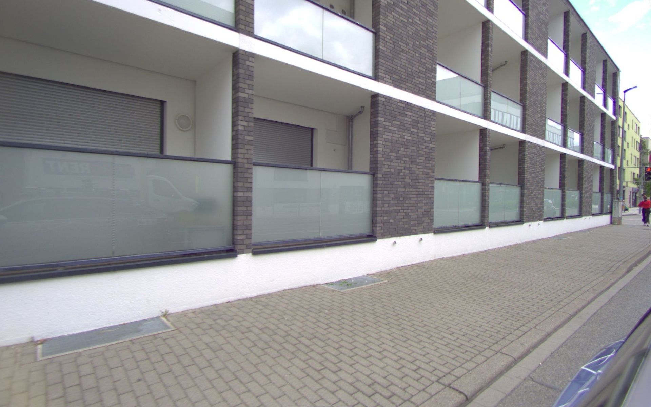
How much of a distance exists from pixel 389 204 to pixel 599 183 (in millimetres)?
19350

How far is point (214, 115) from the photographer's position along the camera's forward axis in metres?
5.25

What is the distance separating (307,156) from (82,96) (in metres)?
4.23

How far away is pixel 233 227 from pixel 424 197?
174 inches

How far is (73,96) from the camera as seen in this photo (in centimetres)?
492

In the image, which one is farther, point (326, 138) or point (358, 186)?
point (326, 138)

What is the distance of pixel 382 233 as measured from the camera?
648 cm

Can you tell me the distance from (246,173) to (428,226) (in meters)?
4.51

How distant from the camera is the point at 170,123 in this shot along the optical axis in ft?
18.5

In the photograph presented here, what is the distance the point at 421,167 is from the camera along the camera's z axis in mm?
7257

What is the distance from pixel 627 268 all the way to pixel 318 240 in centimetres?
709

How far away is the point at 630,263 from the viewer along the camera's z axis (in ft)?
25.7

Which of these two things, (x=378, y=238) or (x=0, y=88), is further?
(x=378, y=238)

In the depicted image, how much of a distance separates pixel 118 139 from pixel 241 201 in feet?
7.89

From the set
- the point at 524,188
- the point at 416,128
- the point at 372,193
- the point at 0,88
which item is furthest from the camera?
the point at 524,188

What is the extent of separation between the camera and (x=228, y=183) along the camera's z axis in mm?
4608

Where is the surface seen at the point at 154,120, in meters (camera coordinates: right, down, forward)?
(-2.77, -1.26, 5.60)

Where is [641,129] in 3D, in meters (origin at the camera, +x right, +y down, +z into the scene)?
(58.48, -12.30, 61.42)

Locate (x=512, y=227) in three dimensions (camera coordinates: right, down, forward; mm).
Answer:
(5956, 836, 10500)

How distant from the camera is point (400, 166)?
6779mm

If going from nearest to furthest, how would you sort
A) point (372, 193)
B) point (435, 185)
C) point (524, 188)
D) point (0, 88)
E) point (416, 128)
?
1. point (0, 88)
2. point (372, 193)
3. point (416, 128)
4. point (435, 185)
5. point (524, 188)

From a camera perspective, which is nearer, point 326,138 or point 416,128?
point 416,128

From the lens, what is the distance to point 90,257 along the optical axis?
12.9 ft
